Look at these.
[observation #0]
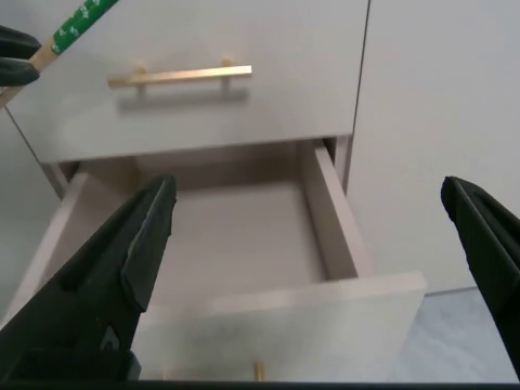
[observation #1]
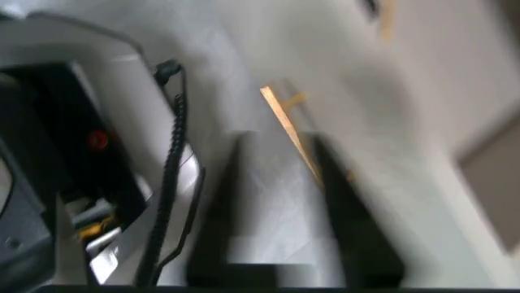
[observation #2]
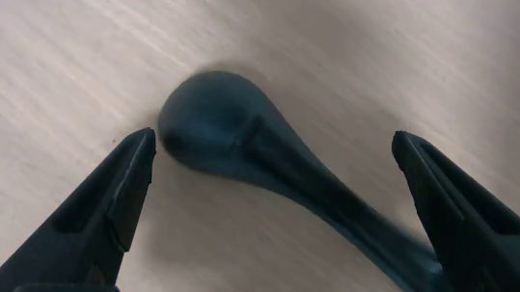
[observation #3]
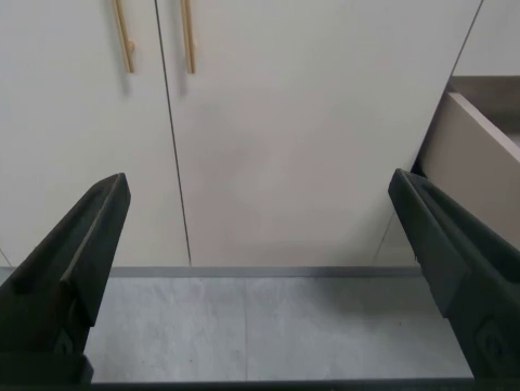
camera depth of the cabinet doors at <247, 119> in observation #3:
54cm
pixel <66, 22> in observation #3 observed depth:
42cm
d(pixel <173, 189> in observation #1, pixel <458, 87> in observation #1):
46cm
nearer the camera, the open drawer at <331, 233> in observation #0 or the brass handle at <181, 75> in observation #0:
the brass handle
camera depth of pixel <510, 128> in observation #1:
37cm
